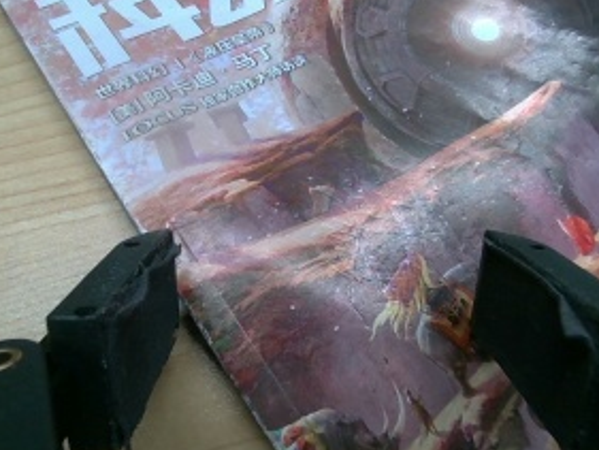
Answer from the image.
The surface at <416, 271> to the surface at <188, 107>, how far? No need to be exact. 7 centimetres
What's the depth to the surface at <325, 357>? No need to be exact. 9 centimetres
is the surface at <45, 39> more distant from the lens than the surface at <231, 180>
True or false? true
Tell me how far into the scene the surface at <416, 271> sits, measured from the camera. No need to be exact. 10 centimetres
